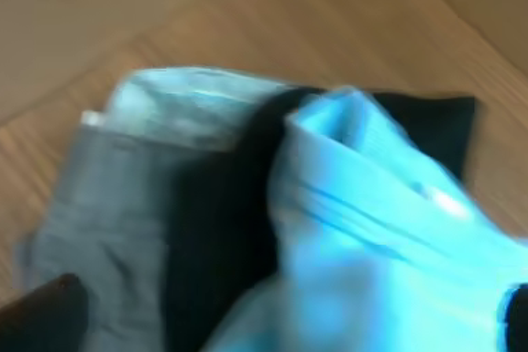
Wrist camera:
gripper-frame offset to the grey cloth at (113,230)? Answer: 3.5 inches to the left, 2.4 inches down, 4.0 inches forward.
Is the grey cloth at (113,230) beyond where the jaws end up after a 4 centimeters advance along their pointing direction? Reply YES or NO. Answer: YES.
